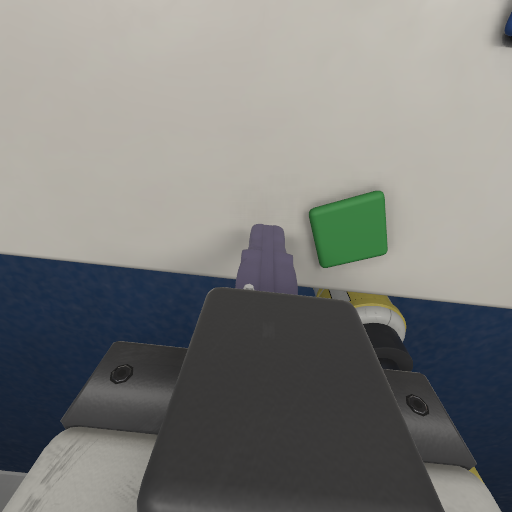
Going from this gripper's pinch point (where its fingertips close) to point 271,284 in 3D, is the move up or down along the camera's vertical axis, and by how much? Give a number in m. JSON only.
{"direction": "down", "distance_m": 0.026}

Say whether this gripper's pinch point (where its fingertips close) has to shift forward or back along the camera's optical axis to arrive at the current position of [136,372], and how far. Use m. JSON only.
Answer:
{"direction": "back", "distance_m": 0.112}

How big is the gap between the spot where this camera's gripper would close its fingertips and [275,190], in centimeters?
4.0

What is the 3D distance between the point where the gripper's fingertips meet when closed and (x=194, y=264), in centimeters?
8.6

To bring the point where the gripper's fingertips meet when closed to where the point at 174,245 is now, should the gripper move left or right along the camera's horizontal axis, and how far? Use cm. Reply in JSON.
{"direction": "left", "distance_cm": 7.8}

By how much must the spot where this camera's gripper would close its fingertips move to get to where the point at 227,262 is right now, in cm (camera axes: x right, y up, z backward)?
(-3.3, -2.0, -5.1)

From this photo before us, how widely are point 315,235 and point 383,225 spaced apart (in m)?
0.050

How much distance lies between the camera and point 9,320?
1378 mm

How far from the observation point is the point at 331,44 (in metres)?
0.140

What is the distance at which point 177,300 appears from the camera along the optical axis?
123.9 centimetres

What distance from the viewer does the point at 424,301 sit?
1.164 m

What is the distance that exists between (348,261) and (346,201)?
51 mm

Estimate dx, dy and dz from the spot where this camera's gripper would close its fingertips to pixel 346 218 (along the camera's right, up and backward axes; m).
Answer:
(0.060, 0.014, -0.014)

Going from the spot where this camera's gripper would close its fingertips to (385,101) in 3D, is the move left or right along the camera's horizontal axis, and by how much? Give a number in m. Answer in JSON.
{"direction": "right", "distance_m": 0.073}

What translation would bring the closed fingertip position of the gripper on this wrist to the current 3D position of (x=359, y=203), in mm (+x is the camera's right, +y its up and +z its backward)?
(67, 24, -8)

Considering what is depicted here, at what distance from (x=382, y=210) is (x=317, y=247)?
54mm

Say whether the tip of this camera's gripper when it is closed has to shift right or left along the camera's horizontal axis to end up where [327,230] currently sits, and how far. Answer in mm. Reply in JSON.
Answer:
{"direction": "right", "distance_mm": 47}

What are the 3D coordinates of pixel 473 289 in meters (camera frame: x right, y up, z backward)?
(0.196, -0.030, -0.220)

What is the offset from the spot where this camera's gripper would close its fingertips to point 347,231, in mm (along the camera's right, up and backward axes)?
(63, 5, -19)

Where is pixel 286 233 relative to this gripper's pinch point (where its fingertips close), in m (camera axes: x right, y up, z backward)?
(0.018, 0.005, -0.033)
